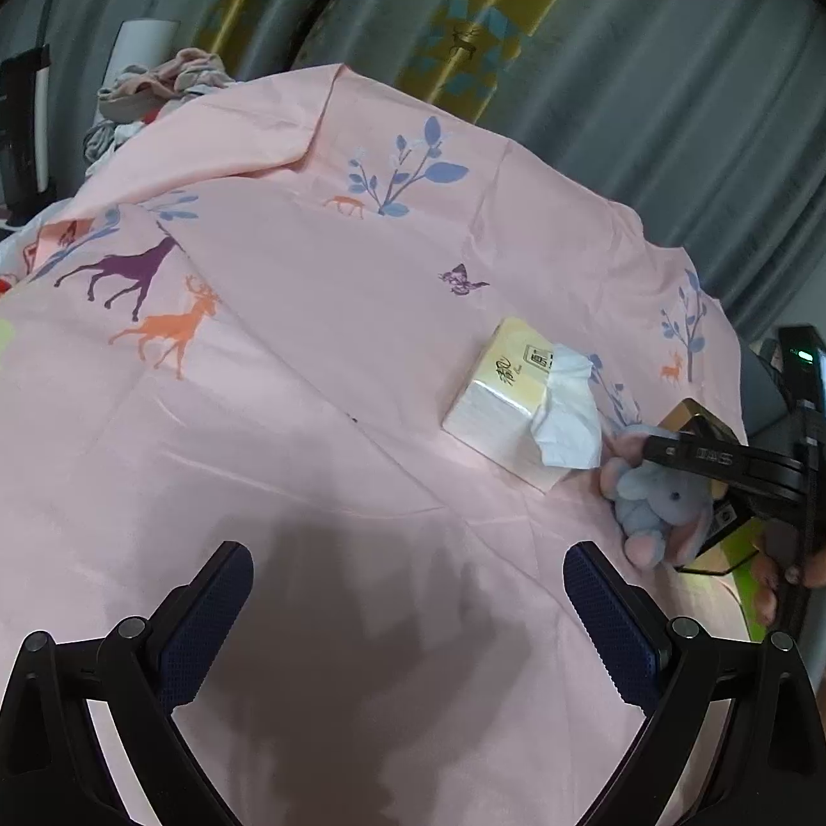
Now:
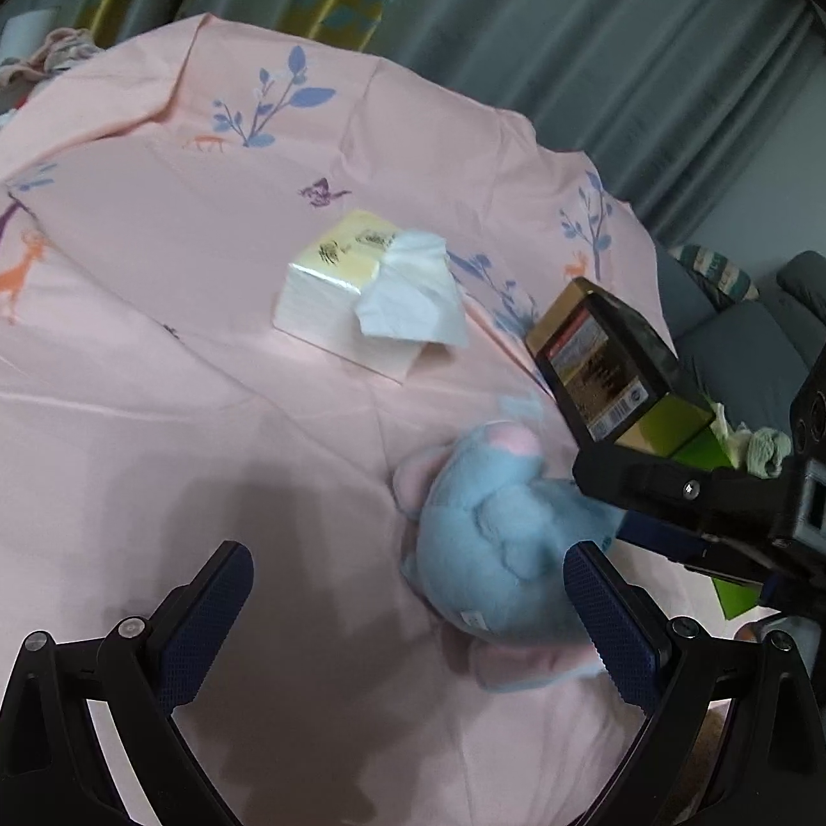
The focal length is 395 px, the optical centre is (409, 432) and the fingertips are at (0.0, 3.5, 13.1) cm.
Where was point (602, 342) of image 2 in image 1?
[703, 464]
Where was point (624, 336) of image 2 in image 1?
[722, 461]
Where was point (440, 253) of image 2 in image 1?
[585, 374]
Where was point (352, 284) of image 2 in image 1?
[525, 407]
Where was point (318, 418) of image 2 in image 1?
[487, 525]
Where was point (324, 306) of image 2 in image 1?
[495, 421]
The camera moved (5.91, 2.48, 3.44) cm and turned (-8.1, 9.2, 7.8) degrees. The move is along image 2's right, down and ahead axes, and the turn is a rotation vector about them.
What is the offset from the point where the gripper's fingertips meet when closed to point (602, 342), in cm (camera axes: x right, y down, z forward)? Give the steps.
Match in image 1: (703, 464)
Lens distortion: too large to triangulate
Estimated depth ≈ 28.2 cm
Right of the camera ≈ 15.4 cm
Down from the camera ≈ -7.2 cm
From the fingertips = (right, down, depth) - fingertips = (15.4, -7.2, 28.2) - (0.0, 3.5, 13.1) = (15.4, -10.7, 15.1) cm
Between the fingers? no
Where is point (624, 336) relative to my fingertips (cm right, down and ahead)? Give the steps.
Match in image 1: (722, 461)
Lens distortion: too large to triangulate
Estimated depth ≈ 26.7 cm
Right of the camera ≈ 16.7 cm
Down from the camera ≈ -7.4 cm
From the fingertips = (right, down, depth) - fingertips = (16.7, -7.4, 26.7) - (0.0, 3.5, 13.1) = (16.7, -10.9, 13.6) cm
Between the fingers? no
